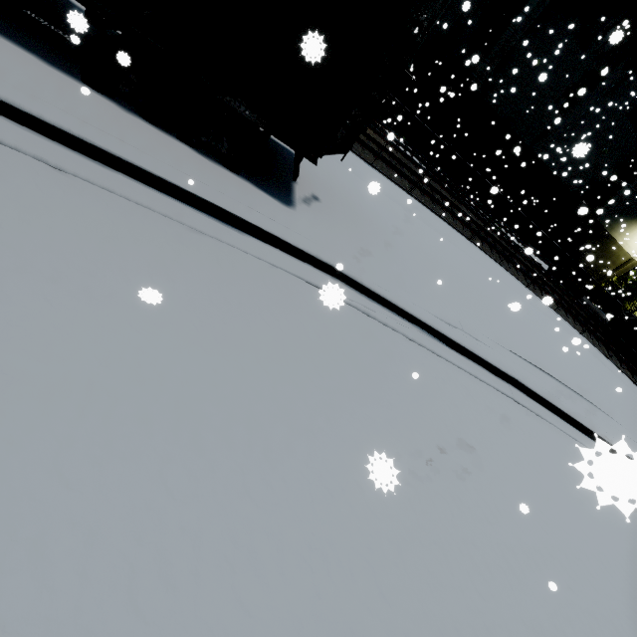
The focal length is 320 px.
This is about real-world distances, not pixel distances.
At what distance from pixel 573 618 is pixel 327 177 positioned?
28.2ft

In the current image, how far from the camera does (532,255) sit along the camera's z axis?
26422 mm

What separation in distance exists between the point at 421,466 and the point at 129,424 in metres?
3.21

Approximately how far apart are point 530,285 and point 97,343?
18.5 metres

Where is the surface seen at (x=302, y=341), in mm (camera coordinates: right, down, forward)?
(-207, 295, 4023)

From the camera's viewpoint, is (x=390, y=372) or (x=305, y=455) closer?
(x=305, y=455)

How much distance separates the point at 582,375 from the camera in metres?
10.3

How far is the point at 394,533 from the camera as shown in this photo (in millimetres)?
3096

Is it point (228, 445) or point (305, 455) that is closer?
point (228, 445)

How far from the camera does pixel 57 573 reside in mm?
1749

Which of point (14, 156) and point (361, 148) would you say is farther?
point (361, 148)

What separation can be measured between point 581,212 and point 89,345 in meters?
9.30

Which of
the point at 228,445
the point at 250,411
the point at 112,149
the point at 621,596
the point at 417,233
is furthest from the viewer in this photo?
the point at 417,233

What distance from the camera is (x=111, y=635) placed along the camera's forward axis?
1721 mm

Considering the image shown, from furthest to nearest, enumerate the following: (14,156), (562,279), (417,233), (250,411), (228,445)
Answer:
(562,279) > (417,233) > (14,156) > (250,411) > (228,445)

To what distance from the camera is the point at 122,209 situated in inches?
144

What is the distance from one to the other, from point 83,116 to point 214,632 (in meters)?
5.24

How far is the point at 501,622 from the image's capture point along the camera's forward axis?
10.4 feet

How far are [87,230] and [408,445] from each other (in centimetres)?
432

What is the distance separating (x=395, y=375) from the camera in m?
4.74

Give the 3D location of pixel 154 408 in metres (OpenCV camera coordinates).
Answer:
(-1.31, 0.72, 2.55)

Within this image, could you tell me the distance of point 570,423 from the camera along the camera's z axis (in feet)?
24.7

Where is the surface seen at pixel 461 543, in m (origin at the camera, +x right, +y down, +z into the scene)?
(1.56, 2.47, 3.49)
